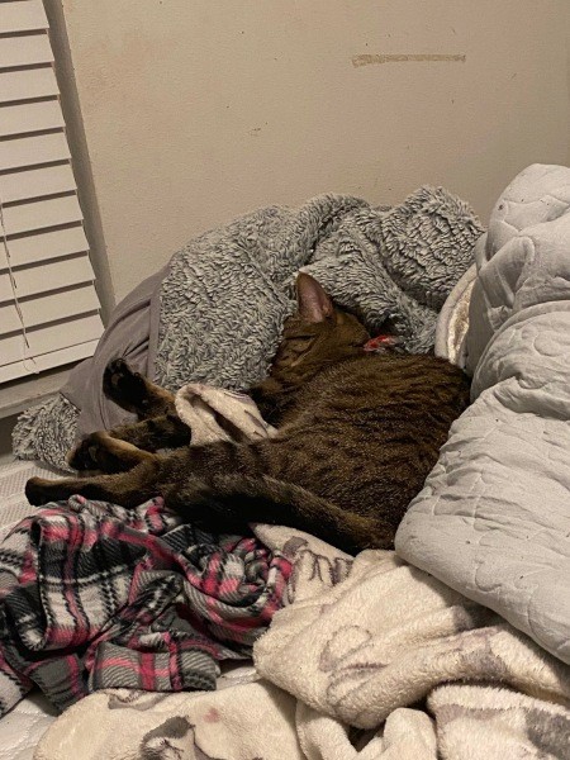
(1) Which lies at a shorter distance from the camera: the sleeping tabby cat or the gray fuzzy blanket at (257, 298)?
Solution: The sleeping tabby cat
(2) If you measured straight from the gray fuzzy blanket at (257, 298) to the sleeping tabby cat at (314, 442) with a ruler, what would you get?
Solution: 0.34 m
